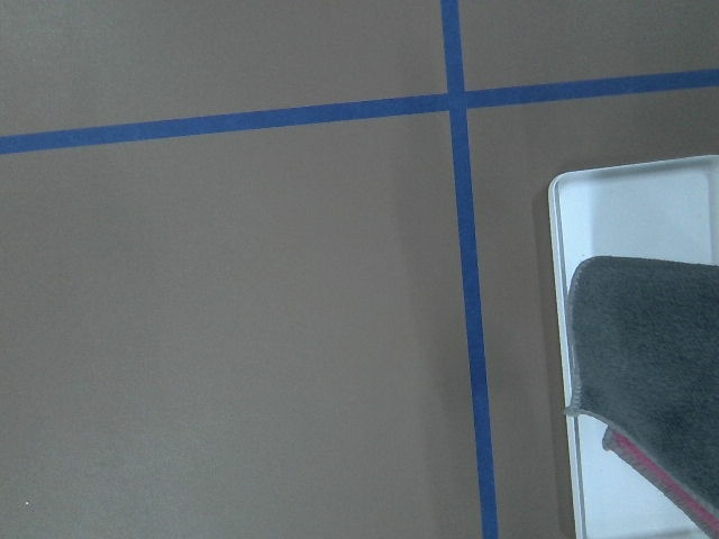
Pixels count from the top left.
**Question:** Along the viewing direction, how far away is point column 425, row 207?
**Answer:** 30.9 cm

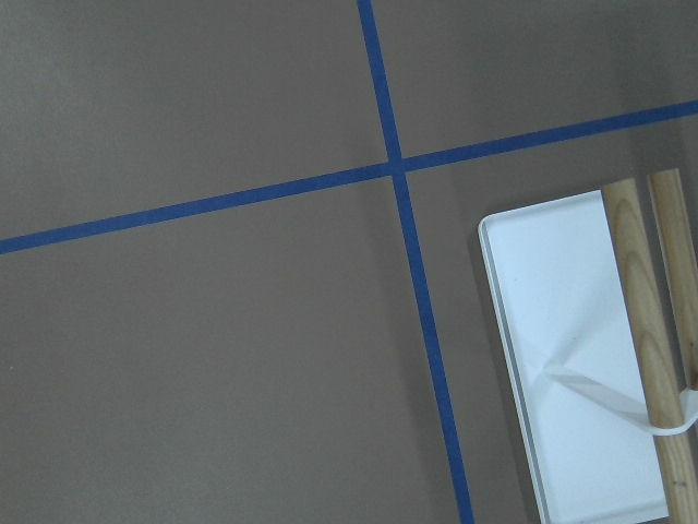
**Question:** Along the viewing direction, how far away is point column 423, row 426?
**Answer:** 36.9 cm

